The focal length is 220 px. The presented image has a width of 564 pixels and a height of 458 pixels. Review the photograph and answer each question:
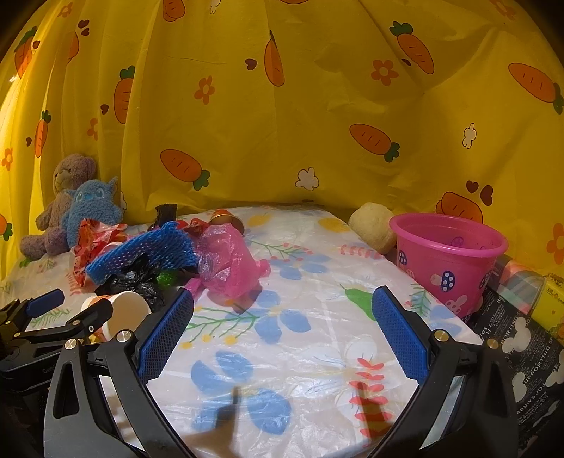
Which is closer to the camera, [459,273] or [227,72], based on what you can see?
[459,273]

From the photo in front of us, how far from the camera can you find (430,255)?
25.1cm

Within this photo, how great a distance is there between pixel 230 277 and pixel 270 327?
0.250ft

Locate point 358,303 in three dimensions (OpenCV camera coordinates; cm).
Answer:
(10.3, 9.6, 26.2)

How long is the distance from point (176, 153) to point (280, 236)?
1.263 feet

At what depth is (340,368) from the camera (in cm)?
17.3

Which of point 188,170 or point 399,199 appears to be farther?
point 399,199

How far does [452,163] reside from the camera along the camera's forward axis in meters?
0.433

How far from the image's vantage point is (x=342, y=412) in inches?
5.01

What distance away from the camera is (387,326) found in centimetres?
8.7

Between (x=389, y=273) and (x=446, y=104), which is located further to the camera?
(x=446, y=104)

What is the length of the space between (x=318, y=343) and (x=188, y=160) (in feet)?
1.857

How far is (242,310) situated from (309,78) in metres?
0.596

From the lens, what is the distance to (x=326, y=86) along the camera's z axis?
0.517 metres

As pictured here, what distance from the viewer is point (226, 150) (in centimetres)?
52.1

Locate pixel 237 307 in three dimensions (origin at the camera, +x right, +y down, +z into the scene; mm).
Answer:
(-55, 100, 266)

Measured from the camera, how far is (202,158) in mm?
559
